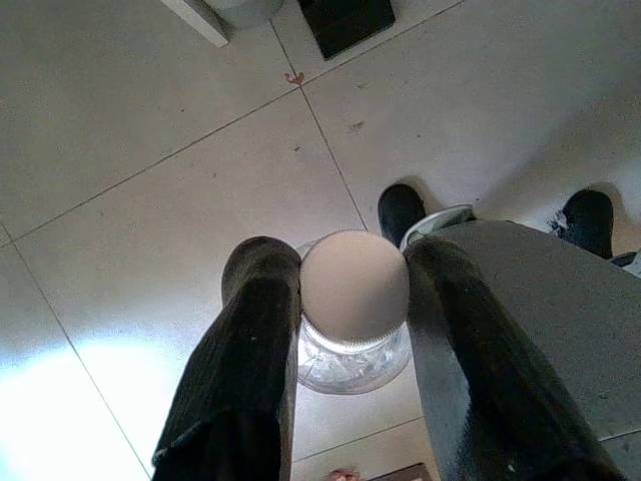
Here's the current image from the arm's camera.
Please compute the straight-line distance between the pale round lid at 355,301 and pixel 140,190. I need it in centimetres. roughly 67.6 cm
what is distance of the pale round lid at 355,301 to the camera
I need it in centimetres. roughly 9.2 cm
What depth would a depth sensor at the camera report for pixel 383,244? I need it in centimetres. roughly 9.8 cm
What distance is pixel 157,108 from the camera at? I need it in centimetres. roughly 65.7 cm
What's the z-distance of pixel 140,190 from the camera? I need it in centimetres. roughly 68.4 cm
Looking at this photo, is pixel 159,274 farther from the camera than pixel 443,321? yes
